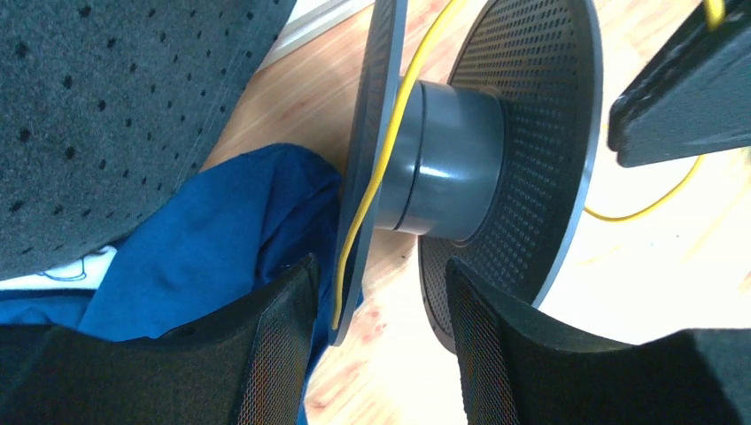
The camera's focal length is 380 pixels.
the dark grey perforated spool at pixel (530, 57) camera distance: 0.16 m.
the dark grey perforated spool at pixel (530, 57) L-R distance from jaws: 0.06 m right.
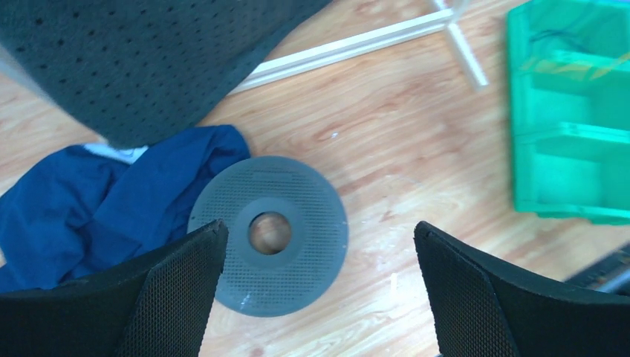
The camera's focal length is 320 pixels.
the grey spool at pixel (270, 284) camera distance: 0.39 m.
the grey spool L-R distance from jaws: 0.06 m left.
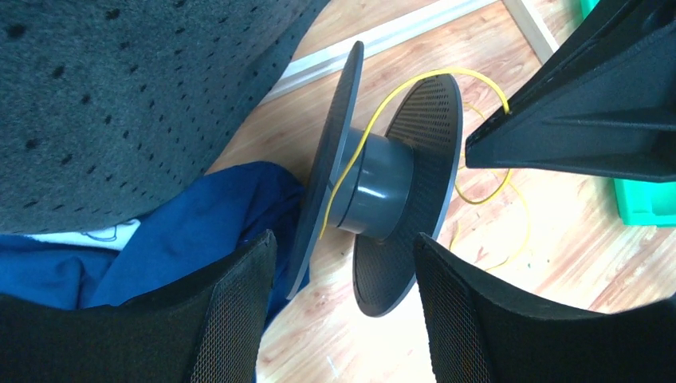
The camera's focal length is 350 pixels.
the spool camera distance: 0.24 m.
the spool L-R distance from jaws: 0.03 m right.
